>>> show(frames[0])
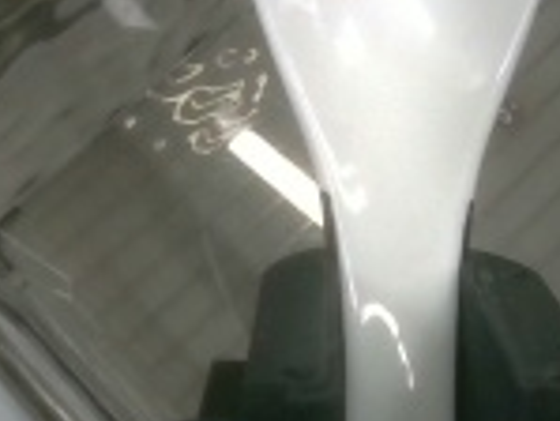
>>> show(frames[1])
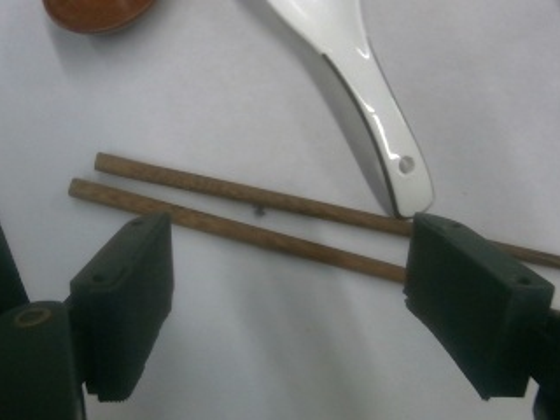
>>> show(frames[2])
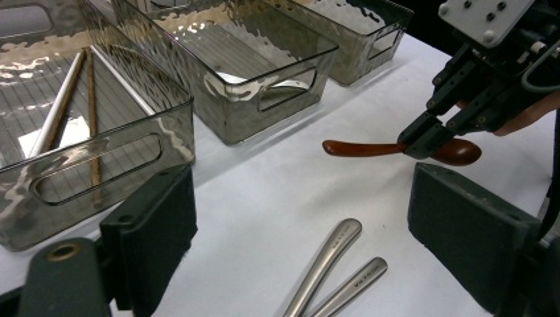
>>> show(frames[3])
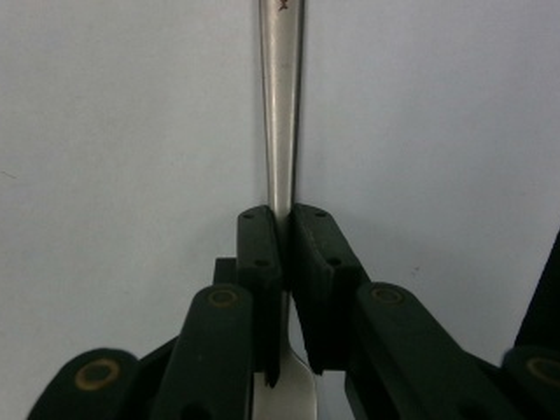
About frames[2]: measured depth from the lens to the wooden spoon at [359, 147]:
0.26 m
